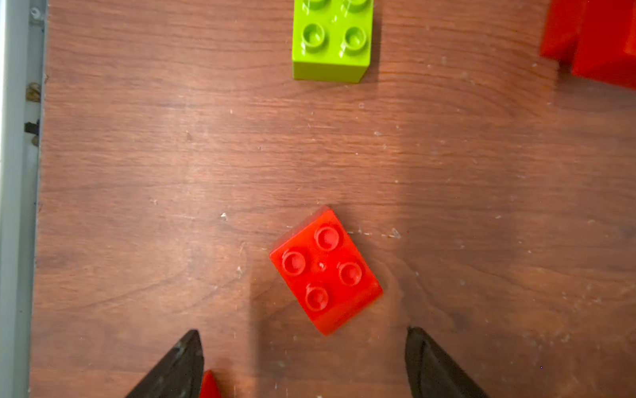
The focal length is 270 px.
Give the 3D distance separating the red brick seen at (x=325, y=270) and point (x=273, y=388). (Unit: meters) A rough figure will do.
Roughly 0.07 meters in a straight line.
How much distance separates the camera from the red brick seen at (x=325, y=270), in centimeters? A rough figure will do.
Approximately 11 centimeters.
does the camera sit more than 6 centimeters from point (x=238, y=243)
yes
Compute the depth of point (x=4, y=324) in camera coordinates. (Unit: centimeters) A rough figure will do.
That's 12 centimeters.
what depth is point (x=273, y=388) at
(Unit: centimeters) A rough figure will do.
I'd say 13 centimeters.
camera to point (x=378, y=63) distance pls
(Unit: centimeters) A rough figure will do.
Roughly 12 centimeters from the viewpoint.
